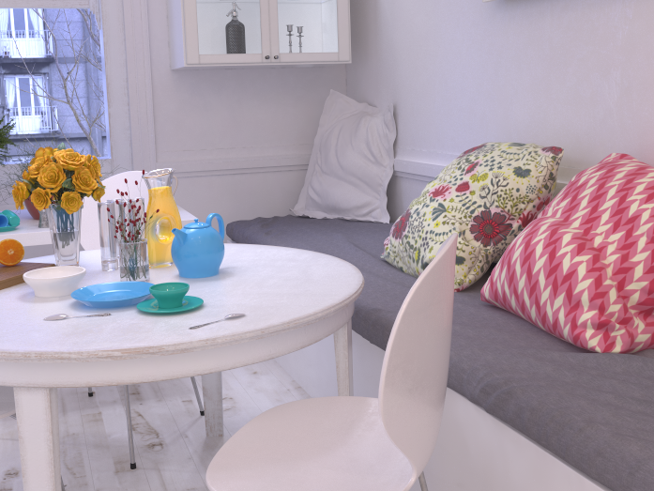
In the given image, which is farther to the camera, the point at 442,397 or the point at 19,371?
the point at 19,371

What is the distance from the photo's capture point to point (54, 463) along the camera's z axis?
1631mm

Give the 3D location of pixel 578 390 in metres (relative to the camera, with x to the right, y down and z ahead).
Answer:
(0.50, 0.29, 1.68)

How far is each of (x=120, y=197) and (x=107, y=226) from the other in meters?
0.72

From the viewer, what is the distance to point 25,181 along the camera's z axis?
2182 mm

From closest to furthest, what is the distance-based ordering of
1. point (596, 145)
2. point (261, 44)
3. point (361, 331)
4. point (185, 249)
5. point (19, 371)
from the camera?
1. point (19, 371)
2. point (185, 249)
3. point (361, 331)
4. point (596, 145)
5. point (261, 44)

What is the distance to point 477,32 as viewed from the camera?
314cm

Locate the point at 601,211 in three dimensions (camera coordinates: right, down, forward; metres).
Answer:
(0.68, -0.08, 2.05)

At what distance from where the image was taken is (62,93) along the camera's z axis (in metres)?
7.10

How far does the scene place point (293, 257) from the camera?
2.37m

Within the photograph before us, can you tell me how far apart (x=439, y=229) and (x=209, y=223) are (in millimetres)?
763

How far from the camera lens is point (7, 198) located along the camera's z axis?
13.0 feet

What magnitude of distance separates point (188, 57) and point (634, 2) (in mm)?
2081

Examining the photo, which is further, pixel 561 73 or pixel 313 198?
pixel 313 198

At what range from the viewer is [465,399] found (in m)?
1.93

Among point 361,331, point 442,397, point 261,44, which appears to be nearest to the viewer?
point 442,397

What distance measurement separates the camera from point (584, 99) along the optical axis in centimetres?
258

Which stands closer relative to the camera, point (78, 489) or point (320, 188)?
point (78, 489)

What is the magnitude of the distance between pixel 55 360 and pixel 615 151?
1.72 meters

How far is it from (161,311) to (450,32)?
6.67ft

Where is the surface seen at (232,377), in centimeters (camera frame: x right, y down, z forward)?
(-37, 52, 328)

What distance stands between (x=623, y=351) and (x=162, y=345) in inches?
39.6

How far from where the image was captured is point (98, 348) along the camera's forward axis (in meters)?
1.56
